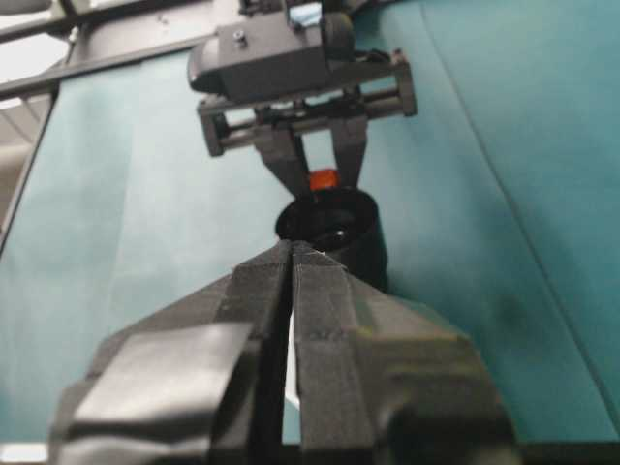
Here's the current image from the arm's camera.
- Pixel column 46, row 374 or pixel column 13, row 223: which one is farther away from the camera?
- Pixel column 13, row 223 is the farther one.
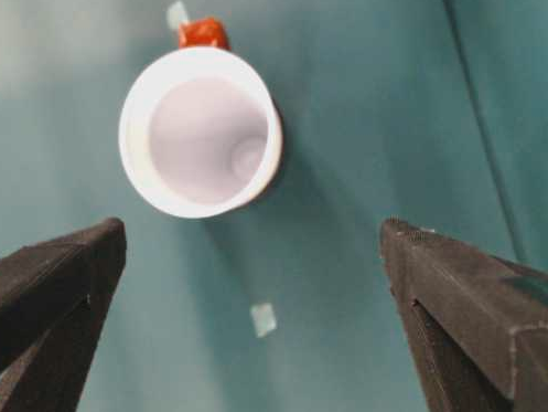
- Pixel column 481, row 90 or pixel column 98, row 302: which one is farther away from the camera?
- Pixel column 481, row 90 is the farther one.
